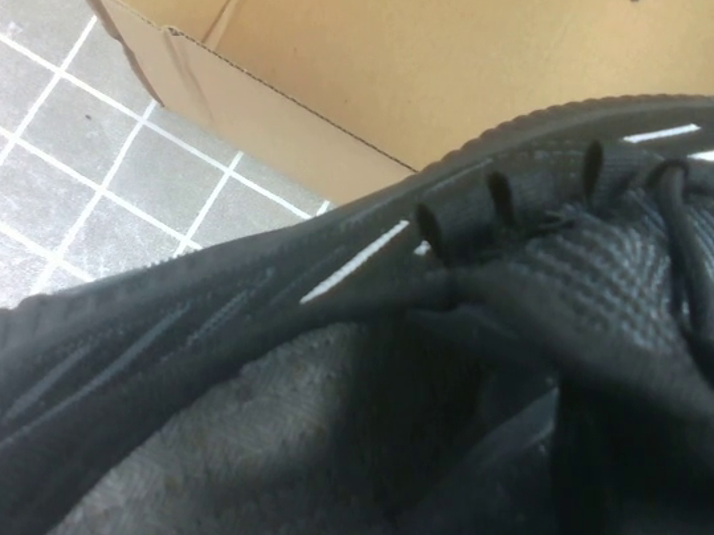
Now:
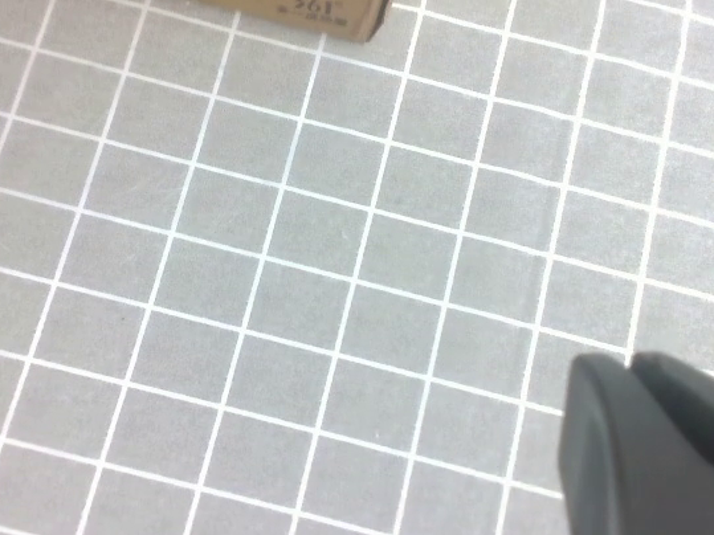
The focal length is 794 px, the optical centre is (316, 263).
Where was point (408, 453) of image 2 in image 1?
out of view
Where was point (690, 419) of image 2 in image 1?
on the gripper
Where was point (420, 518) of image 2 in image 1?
out of view
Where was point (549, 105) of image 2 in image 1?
out of view
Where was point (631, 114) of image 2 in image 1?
out of view
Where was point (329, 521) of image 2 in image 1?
out of view
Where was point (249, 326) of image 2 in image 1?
out of view
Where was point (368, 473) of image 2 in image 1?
out of view
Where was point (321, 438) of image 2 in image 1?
out of view
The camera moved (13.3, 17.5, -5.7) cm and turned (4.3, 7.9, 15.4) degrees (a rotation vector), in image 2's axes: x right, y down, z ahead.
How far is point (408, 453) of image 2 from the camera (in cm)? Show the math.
In image 1: out of view, so can't triangulate
Depth ≈ 39.3 cm
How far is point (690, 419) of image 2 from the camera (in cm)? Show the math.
In image 1: it moves with the camera, so can't triangulate
Depth ≈ 9.6 cm
